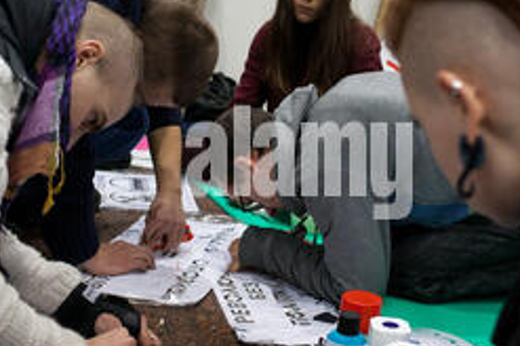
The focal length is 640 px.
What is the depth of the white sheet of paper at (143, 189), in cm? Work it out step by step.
Edges: (95, 189), (194, 194)
Real size ≈ 35.2 cm
Size in the image = √((194 - 95)² + (194 - 189)²) = 99 px
Depth = focal length × real size / size in the image = 640 × 35.2 / 99 = 227.6 cm
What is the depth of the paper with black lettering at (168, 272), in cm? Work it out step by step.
Edges: (88, 281), (244, 227)
Real size ≈ 40.7 cm
Size in the image = √((244 - 88)² + (281 - 227)²) = 165 px
Depth = focal length × real size / size in the image = 640 × 40.7 / 165 = 157.9 cm
